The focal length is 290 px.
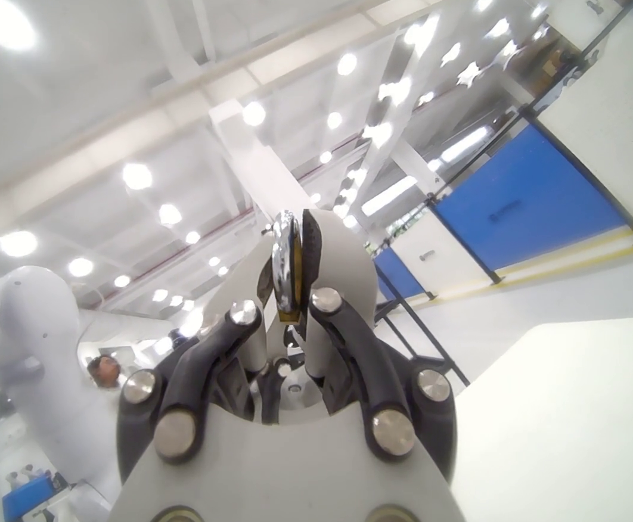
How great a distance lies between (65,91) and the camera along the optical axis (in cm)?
228.6

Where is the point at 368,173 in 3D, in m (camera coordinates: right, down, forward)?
(1.060, -1.799, 5.928)

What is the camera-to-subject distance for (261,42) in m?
3.006

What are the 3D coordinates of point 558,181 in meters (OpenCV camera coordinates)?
(1.792, -0.584, 2.136)

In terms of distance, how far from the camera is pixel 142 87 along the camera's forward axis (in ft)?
8.800

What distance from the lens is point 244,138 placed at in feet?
8.971

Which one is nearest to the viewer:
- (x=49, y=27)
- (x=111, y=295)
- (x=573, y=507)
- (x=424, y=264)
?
(x=573, y=507)

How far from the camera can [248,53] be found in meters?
2.793

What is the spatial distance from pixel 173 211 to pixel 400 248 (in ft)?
11.516

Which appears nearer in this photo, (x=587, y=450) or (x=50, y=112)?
(x=587, y=450)

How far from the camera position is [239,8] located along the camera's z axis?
259.3 cm

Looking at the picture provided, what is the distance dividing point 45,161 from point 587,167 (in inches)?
179.76

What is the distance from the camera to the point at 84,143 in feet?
8.322

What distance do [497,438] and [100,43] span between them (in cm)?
355.4

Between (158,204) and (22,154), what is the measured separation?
163.9 centimetres

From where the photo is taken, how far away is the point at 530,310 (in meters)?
2.329

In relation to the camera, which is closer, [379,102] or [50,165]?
[50,165]

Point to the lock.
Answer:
(284, 277)
